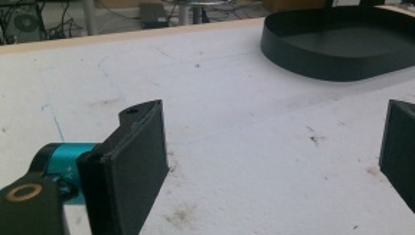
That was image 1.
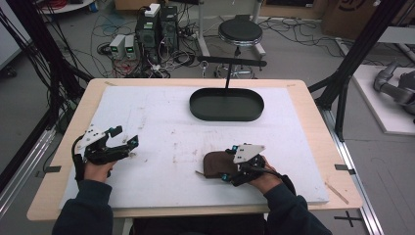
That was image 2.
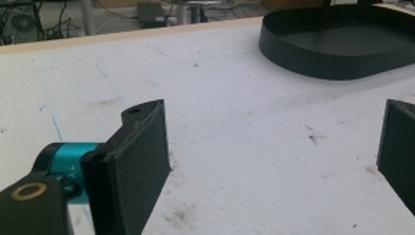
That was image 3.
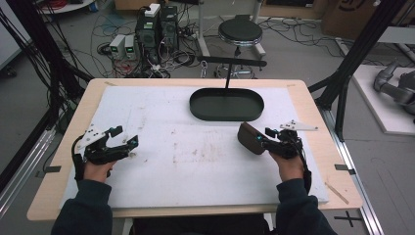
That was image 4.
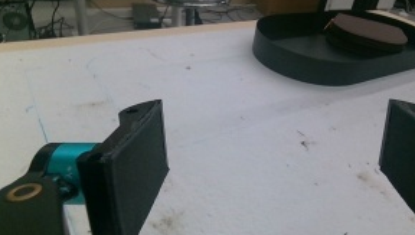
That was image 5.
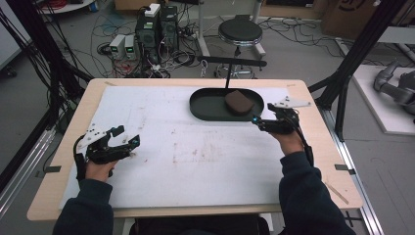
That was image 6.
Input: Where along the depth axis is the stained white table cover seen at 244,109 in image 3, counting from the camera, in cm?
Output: 28.0 cm
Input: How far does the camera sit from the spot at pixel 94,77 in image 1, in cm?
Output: 31.3 cm
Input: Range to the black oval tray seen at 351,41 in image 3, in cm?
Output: 44.0 cm
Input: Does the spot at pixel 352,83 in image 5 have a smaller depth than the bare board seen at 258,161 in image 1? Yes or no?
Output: No
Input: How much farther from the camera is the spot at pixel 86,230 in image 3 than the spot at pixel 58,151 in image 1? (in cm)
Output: 9.3 cm
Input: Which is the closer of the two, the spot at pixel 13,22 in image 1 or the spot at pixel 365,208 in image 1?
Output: The spot at pixel 365,208 in image 1
